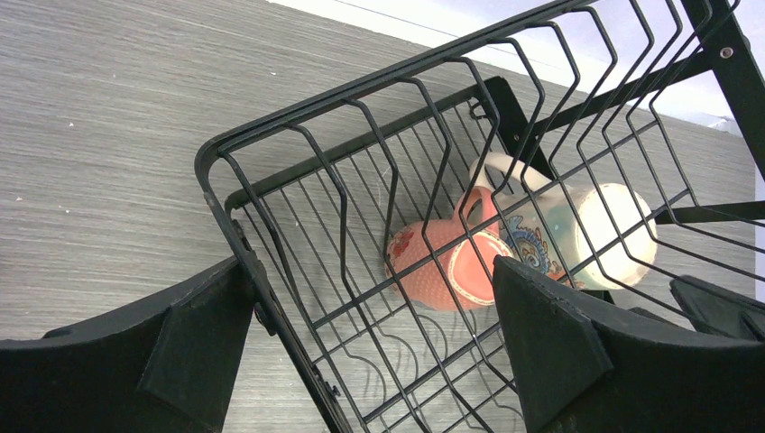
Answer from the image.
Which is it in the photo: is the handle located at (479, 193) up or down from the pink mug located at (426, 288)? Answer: up
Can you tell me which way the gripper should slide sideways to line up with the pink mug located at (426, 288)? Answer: right
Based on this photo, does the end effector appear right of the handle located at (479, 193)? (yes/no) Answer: no
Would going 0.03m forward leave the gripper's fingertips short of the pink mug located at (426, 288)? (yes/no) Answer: yes
